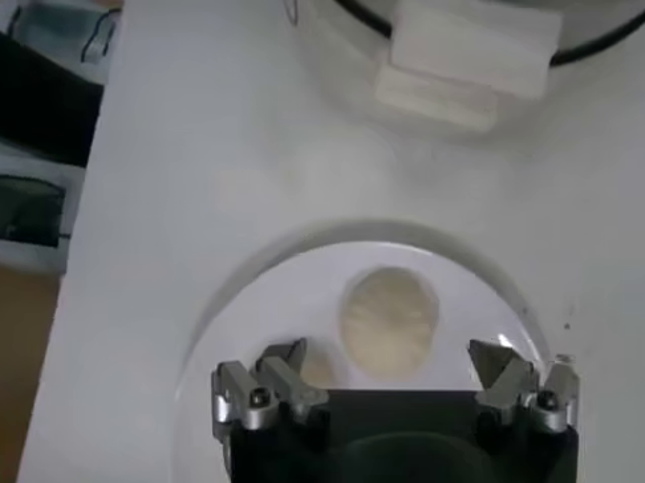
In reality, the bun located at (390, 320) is 8.3 cm wide.
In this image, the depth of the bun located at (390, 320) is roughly 37.4 cm.
